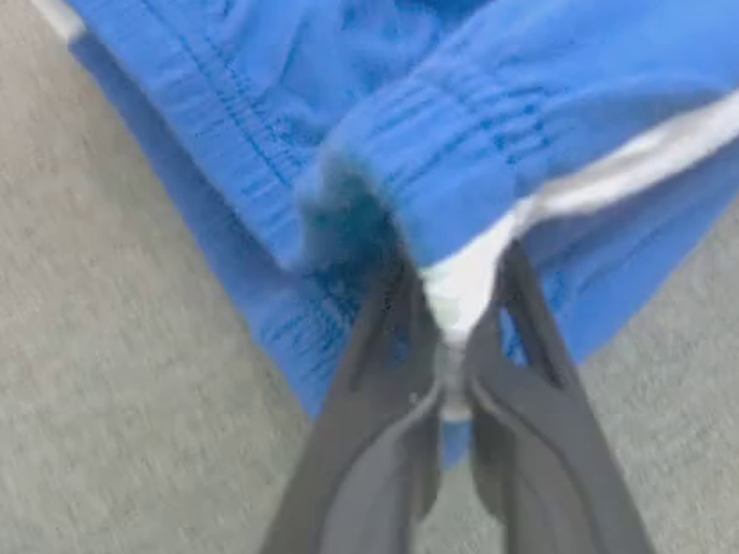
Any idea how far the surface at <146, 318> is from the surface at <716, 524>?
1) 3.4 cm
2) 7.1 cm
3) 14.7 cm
3)
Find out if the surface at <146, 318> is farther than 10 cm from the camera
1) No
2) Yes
2)
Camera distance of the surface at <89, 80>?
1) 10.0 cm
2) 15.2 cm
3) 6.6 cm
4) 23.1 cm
4)
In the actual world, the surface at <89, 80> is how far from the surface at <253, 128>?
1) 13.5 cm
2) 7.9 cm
2)
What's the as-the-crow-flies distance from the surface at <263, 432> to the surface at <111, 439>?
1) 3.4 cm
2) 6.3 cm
1)
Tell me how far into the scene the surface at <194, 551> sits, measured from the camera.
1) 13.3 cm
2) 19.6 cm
2)
